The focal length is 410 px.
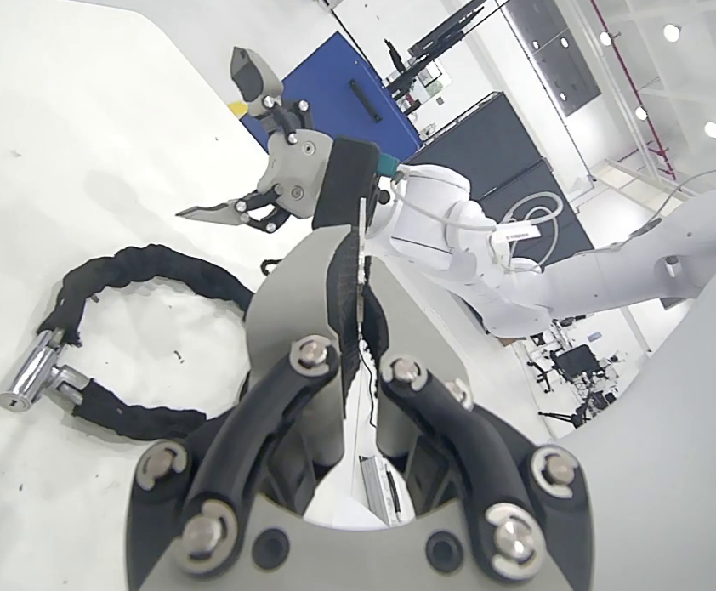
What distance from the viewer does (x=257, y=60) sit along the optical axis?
301 millimetres

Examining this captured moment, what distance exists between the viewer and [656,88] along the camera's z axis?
17.190 feet

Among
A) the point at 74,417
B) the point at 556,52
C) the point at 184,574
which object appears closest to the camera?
the point at 184,574

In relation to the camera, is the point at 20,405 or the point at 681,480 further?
the point at 681,480

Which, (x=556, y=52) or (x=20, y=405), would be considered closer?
(x=20, y=405)

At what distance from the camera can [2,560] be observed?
189 mm

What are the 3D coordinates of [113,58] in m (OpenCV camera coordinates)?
(-0.317, -0.305, 0.490)

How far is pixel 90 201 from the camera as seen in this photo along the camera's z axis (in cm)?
34.9

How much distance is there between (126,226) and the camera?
0.37m

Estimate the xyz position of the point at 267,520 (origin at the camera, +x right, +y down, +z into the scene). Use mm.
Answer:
(-14, 36, 66)

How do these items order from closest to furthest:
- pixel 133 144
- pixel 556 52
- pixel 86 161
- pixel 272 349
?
pixel 272 349
pixel 86 161
pixel 133 144
pixel 556 52

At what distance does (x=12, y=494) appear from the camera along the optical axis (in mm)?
206

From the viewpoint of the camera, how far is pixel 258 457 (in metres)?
0.08

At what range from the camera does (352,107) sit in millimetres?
1142

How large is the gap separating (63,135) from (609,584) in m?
0.63

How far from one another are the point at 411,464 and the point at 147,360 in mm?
287

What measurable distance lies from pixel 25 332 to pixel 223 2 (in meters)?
4.08

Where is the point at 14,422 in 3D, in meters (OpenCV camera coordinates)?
(-0.192, 0.071, 0.223)

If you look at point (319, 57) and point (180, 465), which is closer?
point (180, 465)

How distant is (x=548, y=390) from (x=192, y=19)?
233.41 inches

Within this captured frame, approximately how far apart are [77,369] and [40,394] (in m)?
0.04

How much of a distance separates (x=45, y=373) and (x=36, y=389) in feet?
0.03

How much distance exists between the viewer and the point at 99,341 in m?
0.29
